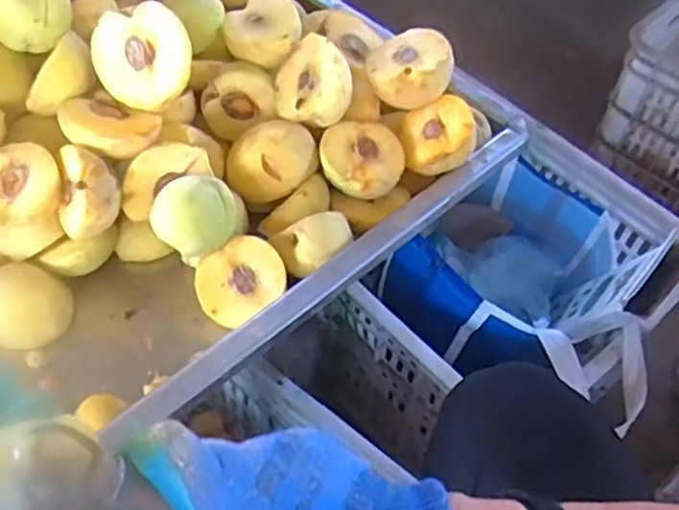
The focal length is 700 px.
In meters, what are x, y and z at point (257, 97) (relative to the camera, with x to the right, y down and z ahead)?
(-0.070, -0.135, 0.598)

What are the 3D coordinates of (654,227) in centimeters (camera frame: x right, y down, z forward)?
(38.3, -3.3, 85.1)

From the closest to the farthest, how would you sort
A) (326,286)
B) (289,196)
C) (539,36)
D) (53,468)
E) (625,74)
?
(53,468) → (326,286) → (289,196) → (625,74) → (539,36)

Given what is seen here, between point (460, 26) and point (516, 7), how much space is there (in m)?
0.14

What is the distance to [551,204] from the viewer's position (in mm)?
862

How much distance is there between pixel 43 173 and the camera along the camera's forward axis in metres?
0.52

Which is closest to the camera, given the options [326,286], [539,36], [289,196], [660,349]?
[326,286]

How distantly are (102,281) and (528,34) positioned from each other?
1.37 metres

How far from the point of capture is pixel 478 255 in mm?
893

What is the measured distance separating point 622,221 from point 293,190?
51.3 cm

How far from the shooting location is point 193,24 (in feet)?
1.98

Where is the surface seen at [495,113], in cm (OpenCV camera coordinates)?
(15.0, -13.6, 67.3)

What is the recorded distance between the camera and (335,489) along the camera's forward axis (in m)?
0.31

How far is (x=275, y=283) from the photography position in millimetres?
523

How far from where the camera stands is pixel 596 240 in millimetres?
834

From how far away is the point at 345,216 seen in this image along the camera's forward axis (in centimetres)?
57.0

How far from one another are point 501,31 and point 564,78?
0.633ft

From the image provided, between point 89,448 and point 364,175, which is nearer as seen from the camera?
point 89,448

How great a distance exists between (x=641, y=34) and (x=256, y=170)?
837 millimetres

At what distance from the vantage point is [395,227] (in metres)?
0.55

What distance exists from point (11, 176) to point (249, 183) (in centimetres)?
17.4

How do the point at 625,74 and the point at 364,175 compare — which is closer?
the point at 364,175

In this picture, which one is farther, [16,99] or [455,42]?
[455,42]
